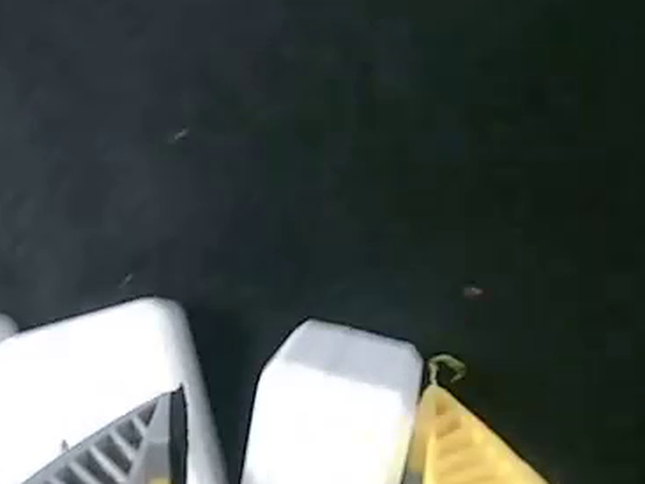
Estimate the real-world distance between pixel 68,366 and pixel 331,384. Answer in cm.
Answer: 4.5 cm
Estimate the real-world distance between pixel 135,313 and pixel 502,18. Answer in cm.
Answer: 7.0 cm
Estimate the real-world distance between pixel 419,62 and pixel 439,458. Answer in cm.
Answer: 5.8 cm
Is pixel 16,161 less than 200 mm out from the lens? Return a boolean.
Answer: True
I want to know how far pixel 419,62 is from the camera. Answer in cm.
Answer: 12.6 cm
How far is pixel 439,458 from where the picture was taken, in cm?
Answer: 11.0 cm
